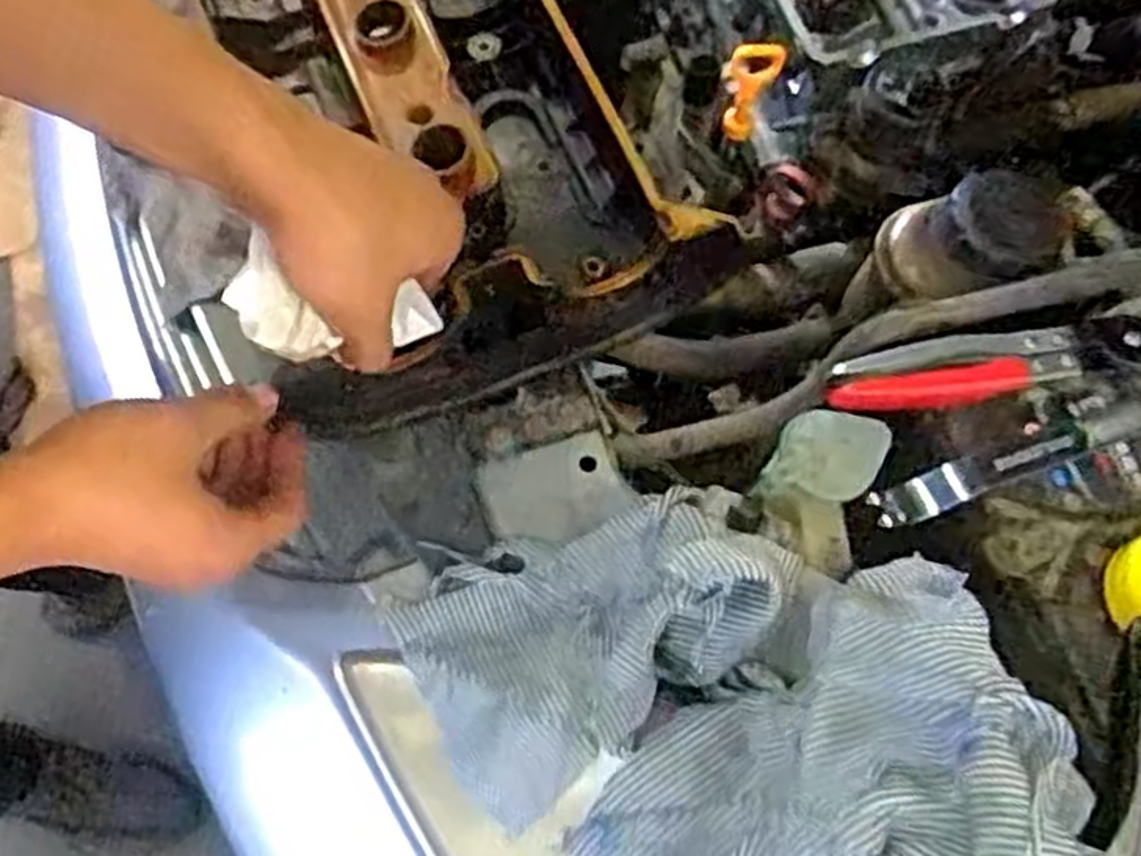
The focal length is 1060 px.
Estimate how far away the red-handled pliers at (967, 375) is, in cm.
57.8
